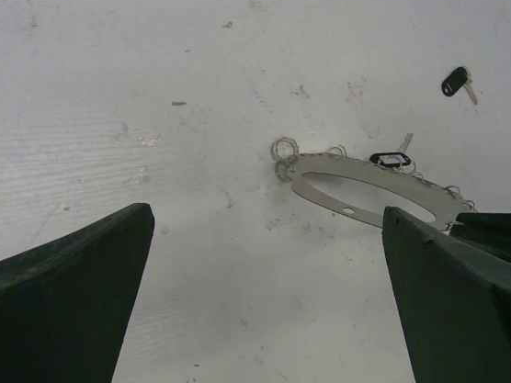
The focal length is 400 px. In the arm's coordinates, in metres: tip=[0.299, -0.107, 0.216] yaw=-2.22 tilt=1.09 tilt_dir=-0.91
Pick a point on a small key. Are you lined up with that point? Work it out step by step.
Small key: pixel (459, 79)
Going straight down, the gripper lands at: (167, 219)
Gap right in the picture ≈ 0.349 m
Gap up in the picture ≈ 0.181 m
Picture right, in the arm's axes = (cos(yaw), sin(yaw)) = (cos(-2.22), sin(-2.22)) = (-0.605, -0.797)
Picture up, in the arm's axes = (-sin(yaw), cos(yaw)) = (0.797, -0.605)
Move = gap right * picture right + gap up * picture up = 0.349 * (-0.605, -0.797) + 0.181 * (0.797, -0.605) = (-0.067, -0.388) m
Target = tip + move = (0.299, -0.107) + (-0.067, -0.388) = (0.232, -0.495) m
Distance to move = sqrt((-0.067)^2 + (-0.388)^2) = 0.394 m
Lined up (within 0.02 m)? 0.394 >= 0.02, so no
